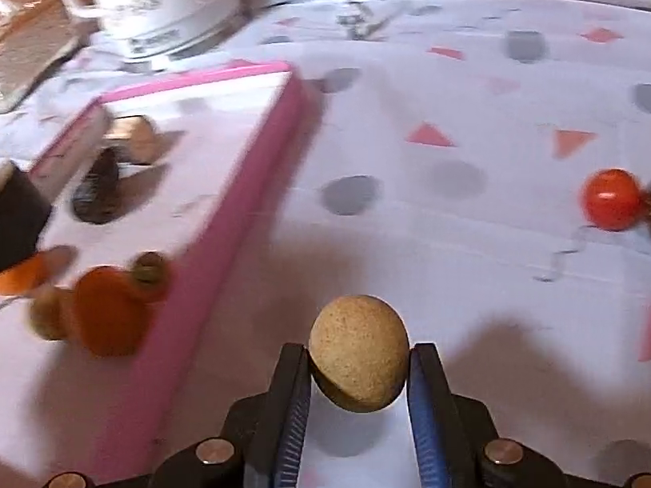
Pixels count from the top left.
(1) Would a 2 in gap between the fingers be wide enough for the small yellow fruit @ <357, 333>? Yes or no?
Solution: yes
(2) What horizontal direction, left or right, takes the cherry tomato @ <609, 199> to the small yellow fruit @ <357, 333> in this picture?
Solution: left
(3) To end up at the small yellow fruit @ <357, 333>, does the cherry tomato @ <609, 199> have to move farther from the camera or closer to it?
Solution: closer
